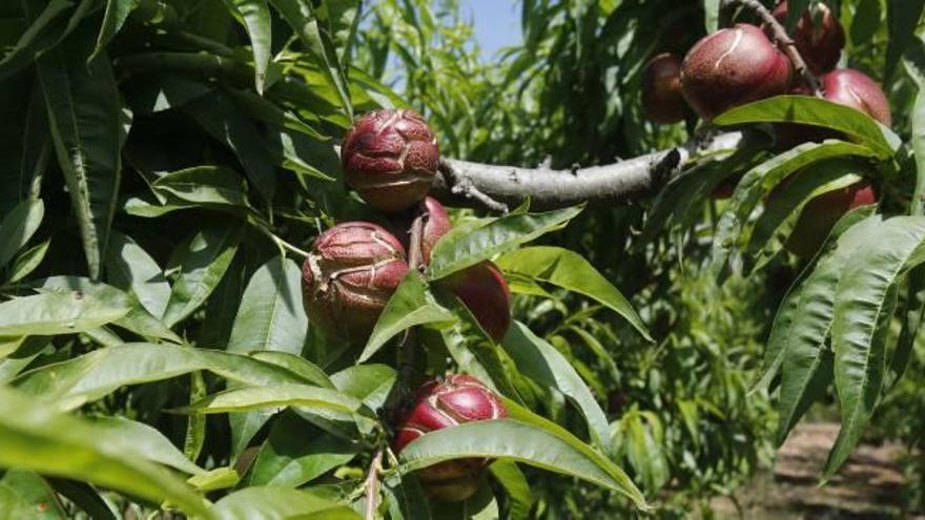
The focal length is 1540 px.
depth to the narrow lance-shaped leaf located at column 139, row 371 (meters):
0.598
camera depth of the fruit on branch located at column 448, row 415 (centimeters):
68.8
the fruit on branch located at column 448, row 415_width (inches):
2.2
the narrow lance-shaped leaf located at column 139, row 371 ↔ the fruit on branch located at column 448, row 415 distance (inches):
6.0
